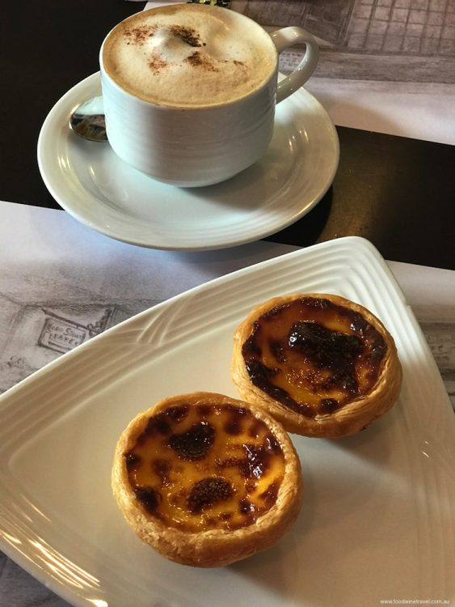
real distance the cappuccino at (190,56) to the flaky pastry crust at (213,537): 0.226 m
the egg tart at (207,479) camera distance: 0.405 m
distance camera to the point at (445,68): 0.610 m
distance camera to the cappuccino: 0.478 m
